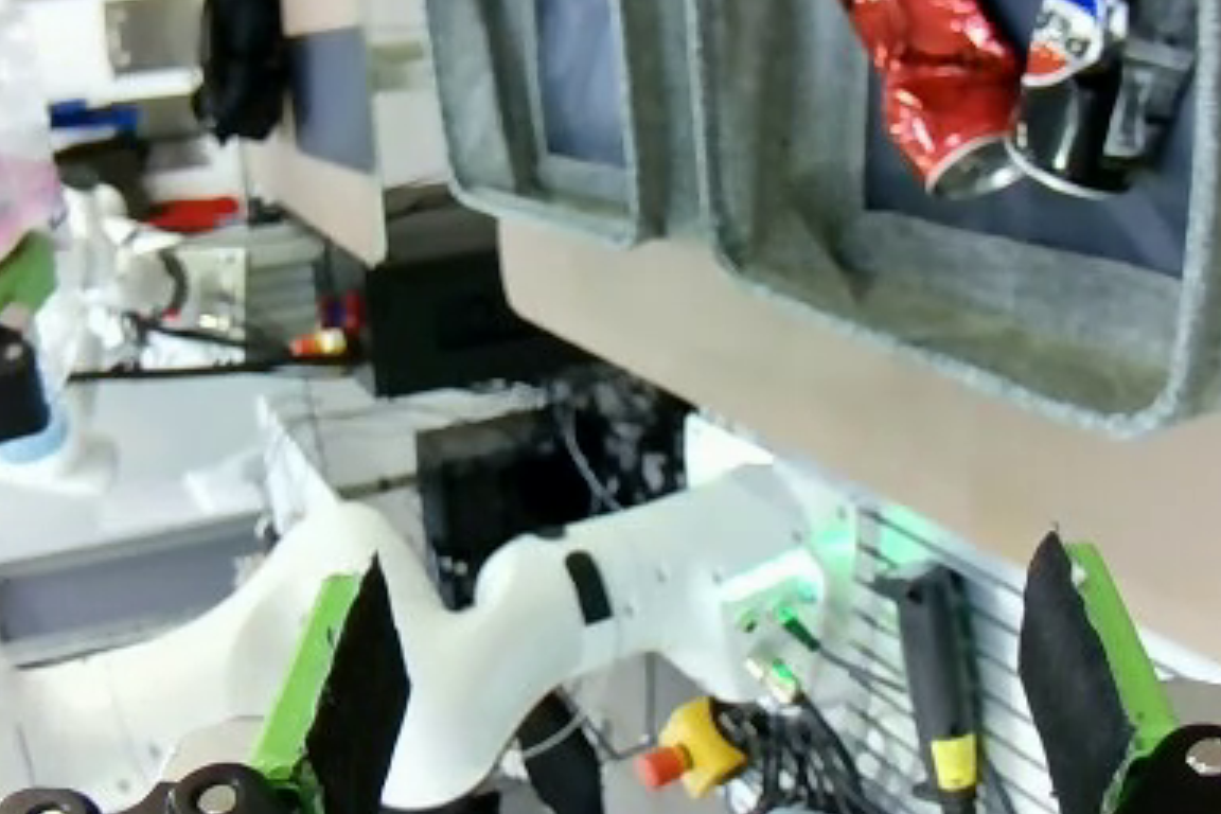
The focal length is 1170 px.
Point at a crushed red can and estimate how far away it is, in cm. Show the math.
Location: (949, 68)
Edge pixels: (880, 66), (993, 22)
Size in the image = √((993 − 880)² + (66 − 22)²) = 121 px
Actual size ≈ 5.0 cm
Depth = focal length × actual size ÷ size in the image = 1170 × 5.0 ÷ 121 = 48.3 cm
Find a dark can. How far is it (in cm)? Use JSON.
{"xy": [1117, 20], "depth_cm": 36.1}
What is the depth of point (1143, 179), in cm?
40.9
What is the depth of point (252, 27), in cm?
215.2
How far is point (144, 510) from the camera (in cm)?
254.2
